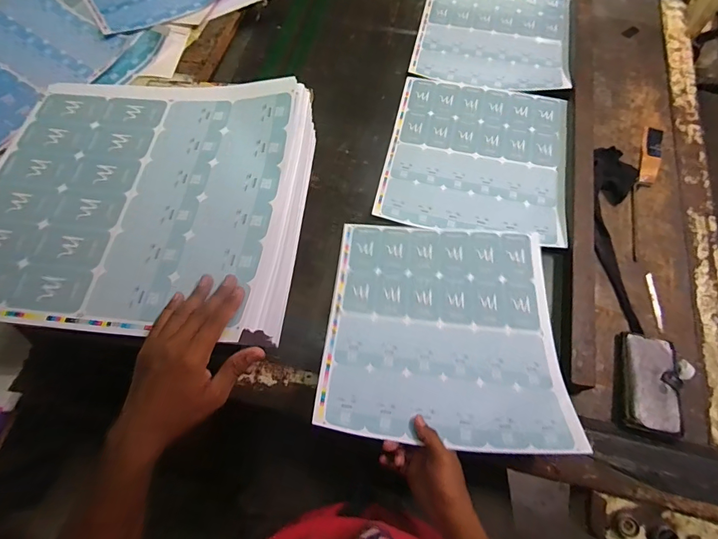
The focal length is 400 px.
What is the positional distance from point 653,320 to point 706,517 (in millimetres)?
289

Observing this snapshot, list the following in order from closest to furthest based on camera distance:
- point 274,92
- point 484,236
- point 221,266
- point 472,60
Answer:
point 221,266
point 274,92
point 484,236
point 472,60

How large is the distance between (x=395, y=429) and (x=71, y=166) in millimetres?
567

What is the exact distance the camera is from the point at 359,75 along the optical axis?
948mm

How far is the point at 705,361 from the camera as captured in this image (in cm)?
64.9

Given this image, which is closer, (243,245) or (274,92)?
(243,245)

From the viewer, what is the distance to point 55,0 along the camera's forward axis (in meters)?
0.884

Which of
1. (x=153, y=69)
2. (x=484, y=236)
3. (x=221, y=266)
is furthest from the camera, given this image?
(x=153, y=69)

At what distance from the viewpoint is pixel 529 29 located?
98.3 cm

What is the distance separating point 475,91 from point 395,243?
17.21 inches

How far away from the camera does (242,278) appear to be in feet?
1.460

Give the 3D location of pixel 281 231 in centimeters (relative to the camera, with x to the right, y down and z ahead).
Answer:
(-10.0, -4.9, 51.0)

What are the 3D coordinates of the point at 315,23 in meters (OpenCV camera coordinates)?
(-0.111, -0.624, 1.002)

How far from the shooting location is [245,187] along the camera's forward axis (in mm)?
503

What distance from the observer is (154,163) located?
53.1 centimetres

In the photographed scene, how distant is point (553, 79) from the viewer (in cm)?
90.1

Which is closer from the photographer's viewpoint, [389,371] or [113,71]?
[389,371]

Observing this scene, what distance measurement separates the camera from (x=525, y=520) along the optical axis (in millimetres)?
1319

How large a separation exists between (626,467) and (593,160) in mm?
551

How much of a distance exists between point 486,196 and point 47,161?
0.726 metres

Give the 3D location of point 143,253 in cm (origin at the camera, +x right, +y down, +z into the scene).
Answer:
(-25.8, -1.9, 47.4)

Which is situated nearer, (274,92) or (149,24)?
(274,92)

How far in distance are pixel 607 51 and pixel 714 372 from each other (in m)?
0.759
